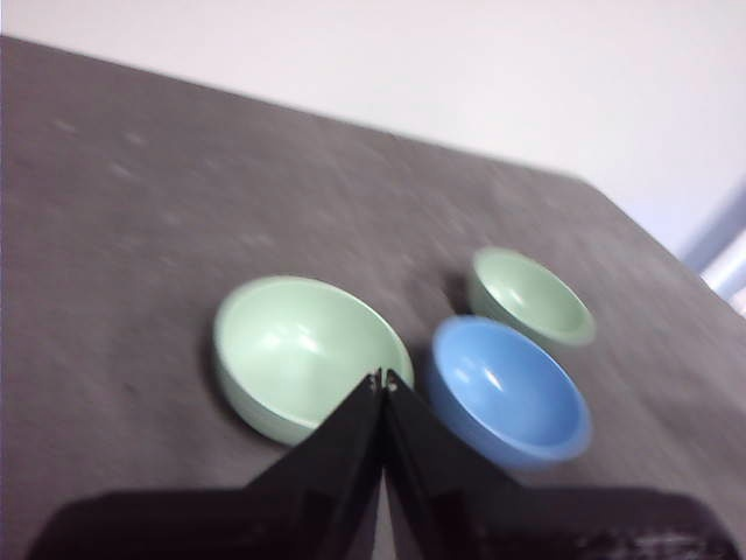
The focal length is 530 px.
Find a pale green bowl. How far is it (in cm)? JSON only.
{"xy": [304, 352], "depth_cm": 42.1}
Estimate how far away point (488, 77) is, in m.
0.927
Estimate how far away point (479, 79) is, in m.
0.925
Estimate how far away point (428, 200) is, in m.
0.781
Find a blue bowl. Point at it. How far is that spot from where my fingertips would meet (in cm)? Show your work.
Where the fingertips would meet: pixel (381, 387), depth ≈ 13.3 cm
Blue bowl: pixel (509, 391), depth ≈ 48.5 cm
Forward = object depth - fingertip depth = 48.5 - 13.3 = 35.2 cm
Right of the fingertips ≈ 11.8 cm
Down from the fingertips ≈ 7.5 cm
Total distance = sqrt(forward^2 + right^2 + down^2) = sqrt(35.2^2 + 11.8^2 + 7.5^2) = 37.9 cm
